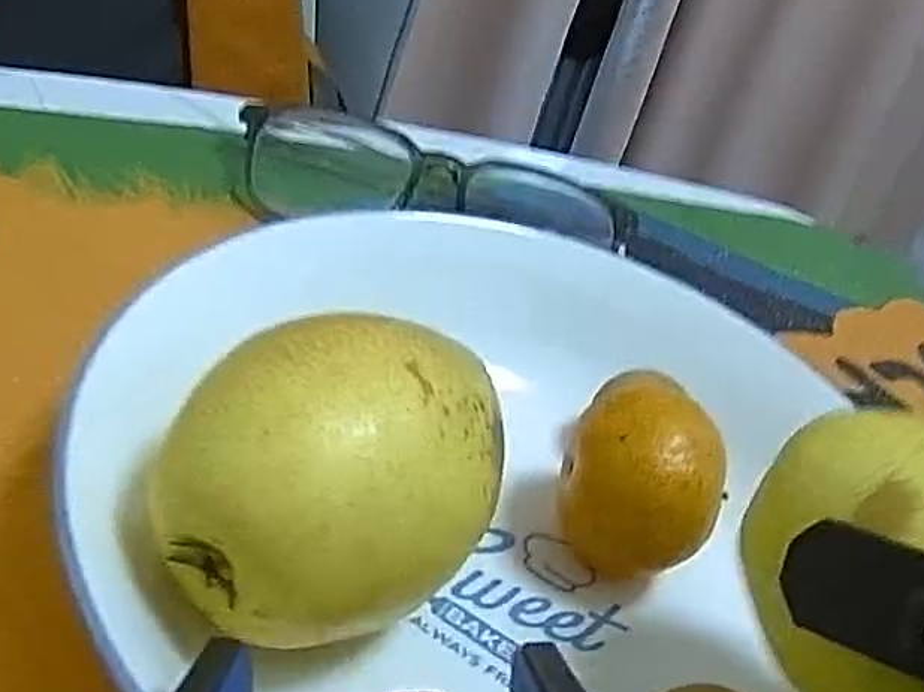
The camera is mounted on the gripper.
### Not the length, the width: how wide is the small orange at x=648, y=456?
Best guess: 1.5 inches.

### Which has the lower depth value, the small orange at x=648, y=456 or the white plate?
The small orange, I think.

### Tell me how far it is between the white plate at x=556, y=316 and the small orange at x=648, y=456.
Somewhere around 2.7 inches.

